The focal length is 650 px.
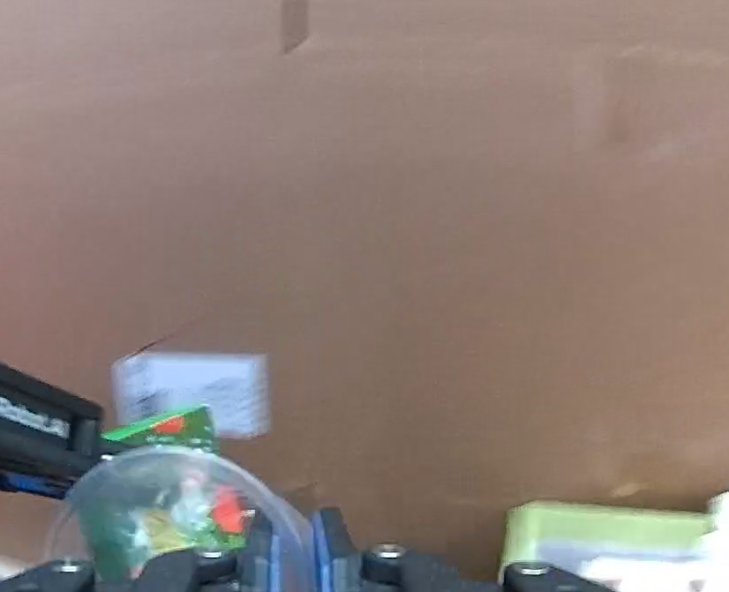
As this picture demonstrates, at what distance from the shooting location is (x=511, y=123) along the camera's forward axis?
281mm

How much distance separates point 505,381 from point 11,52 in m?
0.33

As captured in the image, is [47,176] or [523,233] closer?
[523,233]

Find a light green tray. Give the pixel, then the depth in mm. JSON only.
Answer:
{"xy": [574, 532], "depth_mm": 288}

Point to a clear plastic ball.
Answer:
[168, 514]

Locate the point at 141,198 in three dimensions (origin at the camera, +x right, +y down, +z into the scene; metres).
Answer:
(-0.114, -0.052, 0.321)

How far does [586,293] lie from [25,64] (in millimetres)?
328

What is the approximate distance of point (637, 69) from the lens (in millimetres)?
266

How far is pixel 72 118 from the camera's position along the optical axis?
32.4 centimetres

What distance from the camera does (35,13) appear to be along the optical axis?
1.053 ft

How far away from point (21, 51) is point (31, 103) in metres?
0.04

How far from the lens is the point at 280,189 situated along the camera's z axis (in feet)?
1.00

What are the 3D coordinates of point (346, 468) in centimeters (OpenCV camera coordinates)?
(-0.8, 8.6, 31.8)

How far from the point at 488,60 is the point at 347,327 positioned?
142mm

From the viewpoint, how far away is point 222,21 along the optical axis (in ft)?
0.98

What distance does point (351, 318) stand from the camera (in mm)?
308

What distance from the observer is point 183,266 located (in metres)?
0.32

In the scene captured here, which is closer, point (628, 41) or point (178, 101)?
point (628, 41)
